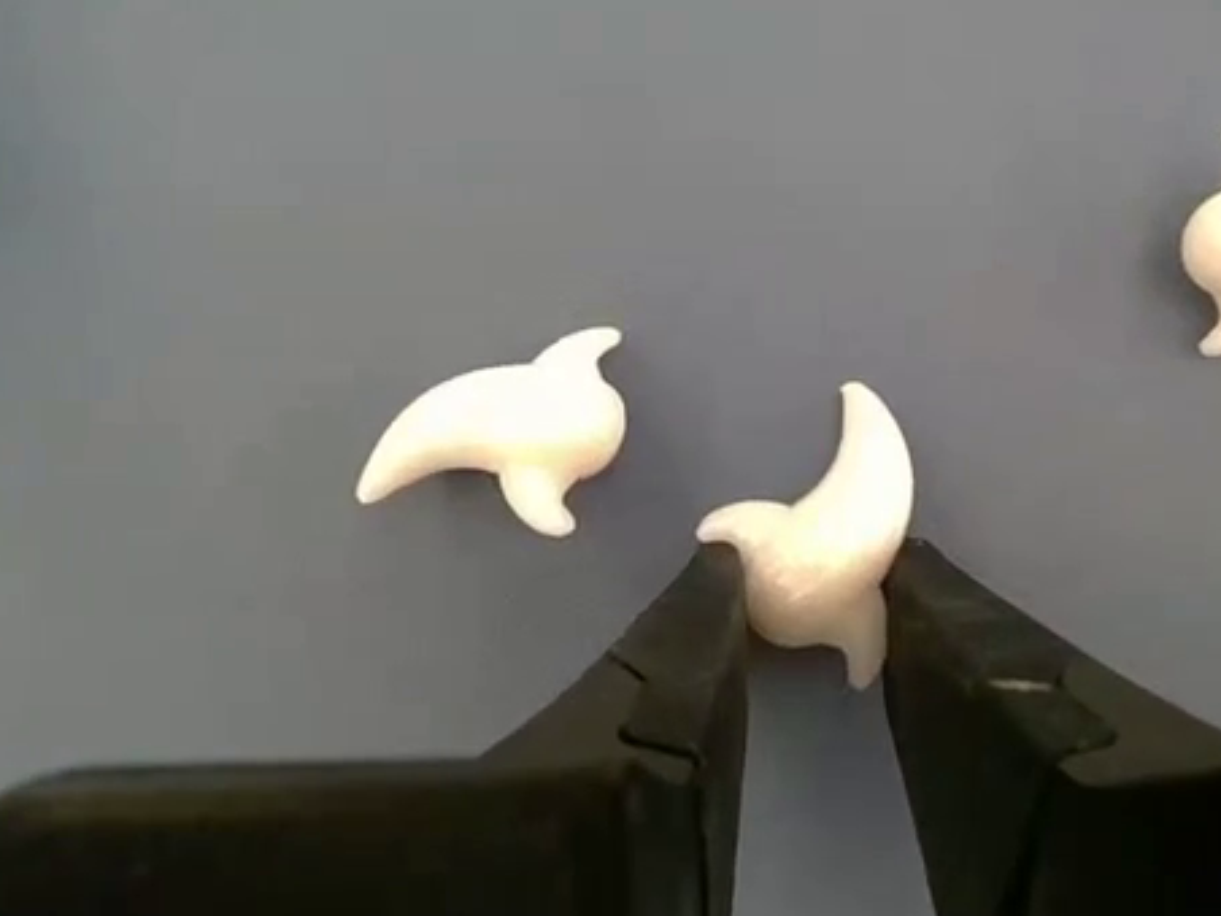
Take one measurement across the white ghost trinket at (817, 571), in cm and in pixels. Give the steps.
Actual span ≈ 2.7 cm
Edge pixels: (756, 630), (912, 480)
Span in pixels = sqrt((912 - 756)^2 + (630 - 480)^2) = 216 px
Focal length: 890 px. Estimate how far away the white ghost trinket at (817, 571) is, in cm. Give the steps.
Distance from the camera = focal length * actual span / span in pixels = 890 * 2.7 / 216 = 11.1 cm
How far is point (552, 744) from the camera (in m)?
0.06
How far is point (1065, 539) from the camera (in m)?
0.11
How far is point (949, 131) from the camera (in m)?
0.11
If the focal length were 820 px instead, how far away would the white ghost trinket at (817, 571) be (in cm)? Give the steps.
Distance from the camera = focal length * actual span / span in pixels = 820 * 2.7 / 216 = 10.2 cm
